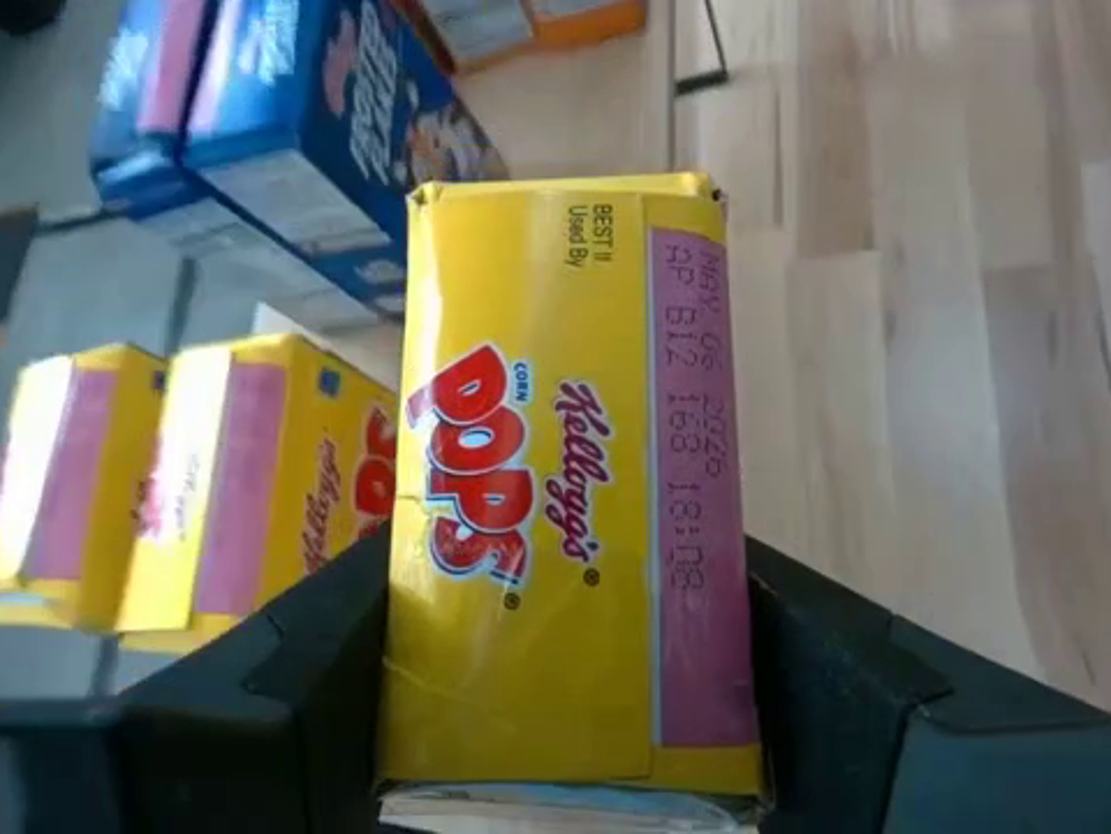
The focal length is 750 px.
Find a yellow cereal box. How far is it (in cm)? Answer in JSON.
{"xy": [568, 638], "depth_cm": 7.6}
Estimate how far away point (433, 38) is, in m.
0.322
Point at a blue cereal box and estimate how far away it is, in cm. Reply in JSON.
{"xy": [332, 123], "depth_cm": 21.0}
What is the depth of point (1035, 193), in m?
0.357
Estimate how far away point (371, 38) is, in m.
0.227
